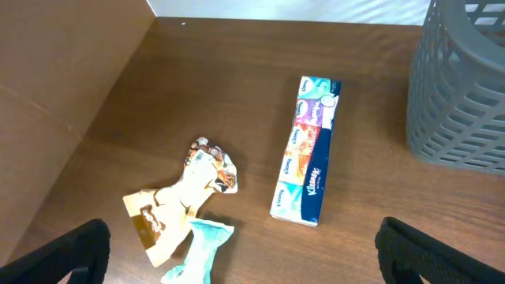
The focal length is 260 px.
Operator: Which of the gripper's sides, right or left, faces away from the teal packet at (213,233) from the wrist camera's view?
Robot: Right.
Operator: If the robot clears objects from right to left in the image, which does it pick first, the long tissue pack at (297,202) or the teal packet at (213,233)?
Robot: The long tissue pack.
